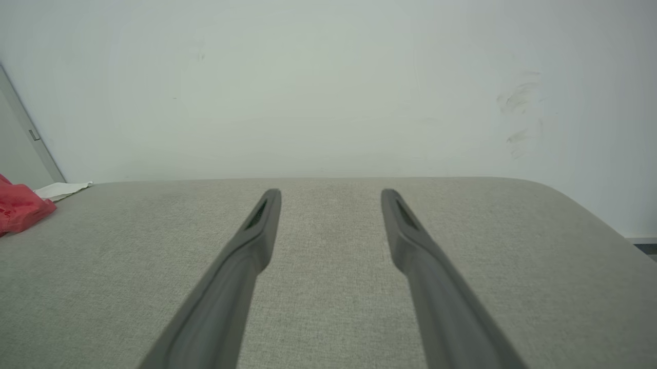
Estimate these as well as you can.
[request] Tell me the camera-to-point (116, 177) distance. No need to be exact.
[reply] 81 centimeters
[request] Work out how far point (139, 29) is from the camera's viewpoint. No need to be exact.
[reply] 60 centimeters
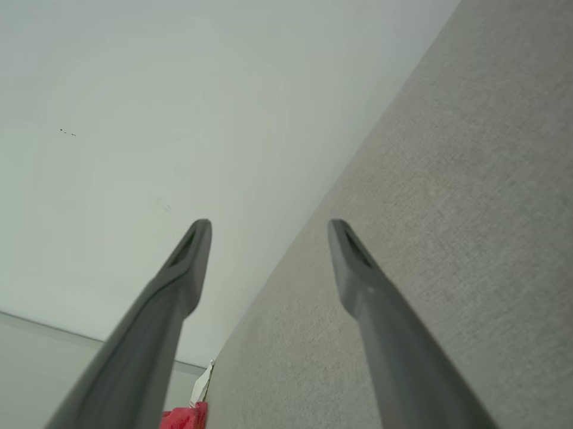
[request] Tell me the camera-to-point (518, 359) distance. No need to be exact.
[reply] 16 centimeters
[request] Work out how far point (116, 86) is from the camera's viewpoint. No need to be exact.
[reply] 55 centimeters
